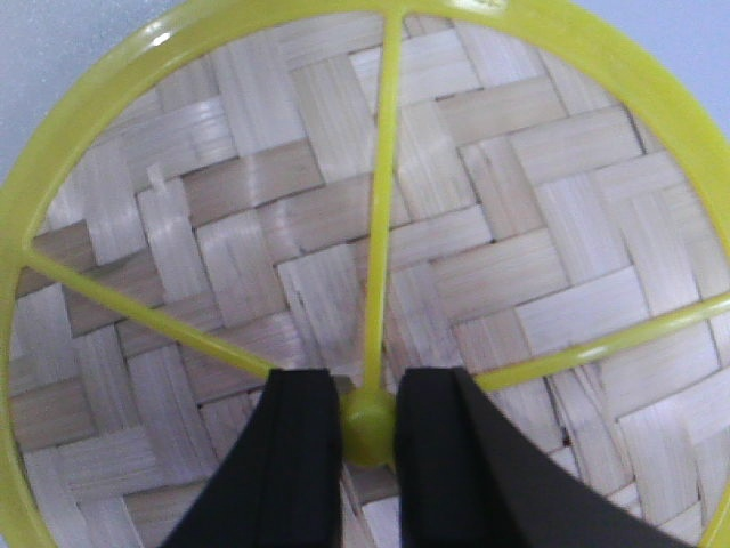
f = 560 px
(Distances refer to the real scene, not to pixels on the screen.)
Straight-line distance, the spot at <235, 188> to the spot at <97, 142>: 1.6 inches.
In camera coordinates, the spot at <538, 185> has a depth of 5.3 inches.
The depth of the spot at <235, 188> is 5.4 inches.
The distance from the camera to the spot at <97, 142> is 5.7 inches.
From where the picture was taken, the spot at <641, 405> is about 5.4 inches away.
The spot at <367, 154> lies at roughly 5.3 inches from the camera.
